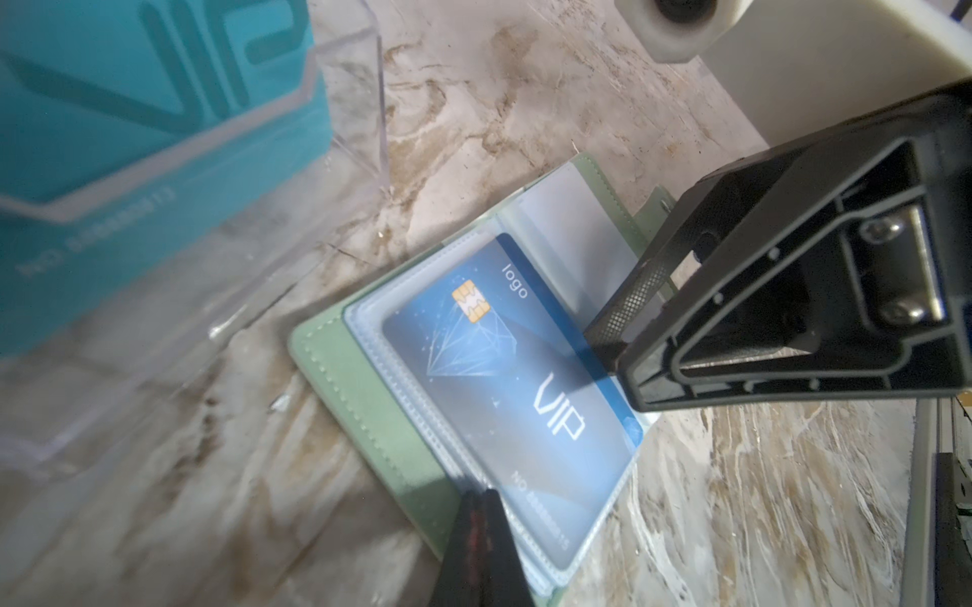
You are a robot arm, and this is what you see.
Q: With the camera held level facing south, which way from centre lies the teal card at (131, 132), west or east?
A: East.
Q: Imagine walking toward the camera from a point far beyond both objects along its line of sight. Which would you reach first, the teal card at (131, 132) or the dark blue card at (504, 378)?
A: The dark blue card.
Q: If the teal card at (131, 132) were in the middle of the frame, which direction, right or left, would the camera turn to put the dark blue card at (504, 378) there instead?
A: Right.
Q: Applying a synthetic depth-of-field filter focused right near the lens, which would lose less detail, the teal card at (131, 132) or the dark blue card at (504, 378)?
A: The teal card.
